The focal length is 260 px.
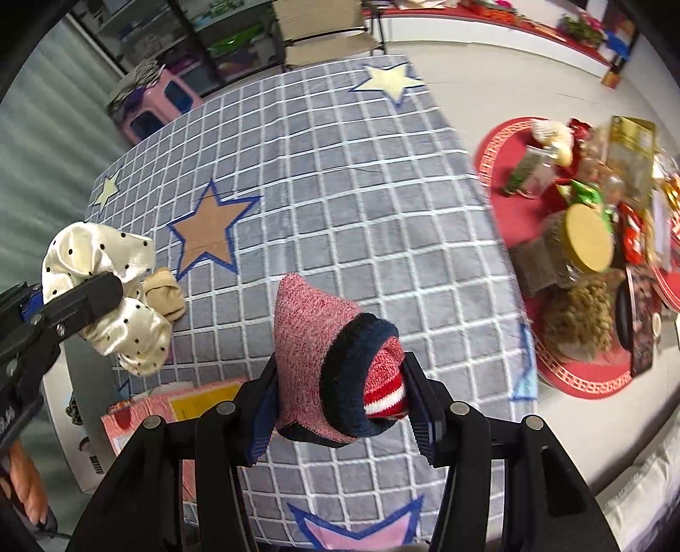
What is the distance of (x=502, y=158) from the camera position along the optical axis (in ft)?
1.517

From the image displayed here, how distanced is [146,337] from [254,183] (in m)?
0.264

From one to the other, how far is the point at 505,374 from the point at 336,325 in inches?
8.97

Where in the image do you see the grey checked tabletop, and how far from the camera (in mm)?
[340, 191], 287 mm

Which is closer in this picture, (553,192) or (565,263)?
(565,263)

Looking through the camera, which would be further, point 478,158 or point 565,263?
point 478,158

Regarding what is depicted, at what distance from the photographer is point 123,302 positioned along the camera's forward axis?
84mm

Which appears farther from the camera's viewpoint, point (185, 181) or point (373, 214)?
point (185, 181)

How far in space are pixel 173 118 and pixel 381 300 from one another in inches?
51.51

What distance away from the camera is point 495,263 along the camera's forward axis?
9.59 inches

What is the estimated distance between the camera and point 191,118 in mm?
352

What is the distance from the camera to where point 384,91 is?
30.6 centimetres

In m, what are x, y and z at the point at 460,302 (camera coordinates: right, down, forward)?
(0.119, 0.013, 0.245)

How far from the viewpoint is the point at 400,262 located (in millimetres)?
263

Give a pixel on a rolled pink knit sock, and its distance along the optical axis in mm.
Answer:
[315,340], 87 mm

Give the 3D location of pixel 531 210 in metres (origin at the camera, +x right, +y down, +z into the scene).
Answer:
(0.400, -0.168, 0.432)

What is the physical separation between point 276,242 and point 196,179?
0.190m

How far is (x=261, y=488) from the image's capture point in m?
0.231

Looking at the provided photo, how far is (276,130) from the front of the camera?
1.052 ft
